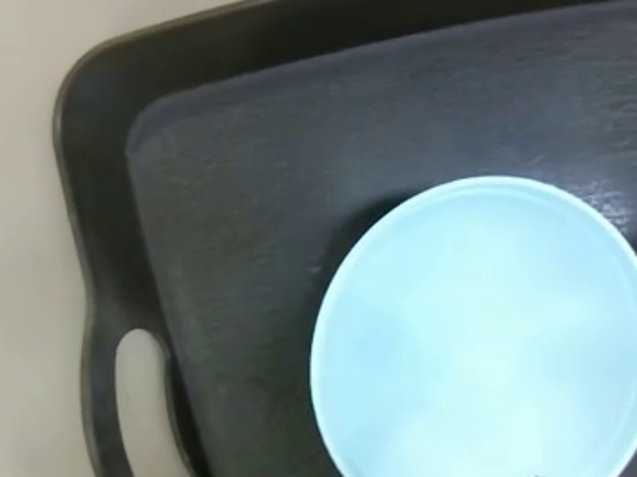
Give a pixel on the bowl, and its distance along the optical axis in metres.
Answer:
[485,358], 0.232 metres

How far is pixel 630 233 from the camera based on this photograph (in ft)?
0.86

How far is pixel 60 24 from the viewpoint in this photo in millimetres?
230

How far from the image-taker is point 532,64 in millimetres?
259

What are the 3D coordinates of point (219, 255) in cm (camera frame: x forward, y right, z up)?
(23.7, -3.6, -0.6)

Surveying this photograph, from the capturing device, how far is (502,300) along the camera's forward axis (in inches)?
9.05

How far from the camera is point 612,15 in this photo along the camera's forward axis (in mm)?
265

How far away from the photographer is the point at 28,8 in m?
0.23

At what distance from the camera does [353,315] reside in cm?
23.0

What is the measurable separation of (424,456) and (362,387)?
0.117ft

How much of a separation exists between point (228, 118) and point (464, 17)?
103mm

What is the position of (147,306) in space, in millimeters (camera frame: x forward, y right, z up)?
(232, -62, -24)

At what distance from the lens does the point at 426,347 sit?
232mm

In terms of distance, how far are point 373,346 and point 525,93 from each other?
0.12 m

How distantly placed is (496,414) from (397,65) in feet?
0.45
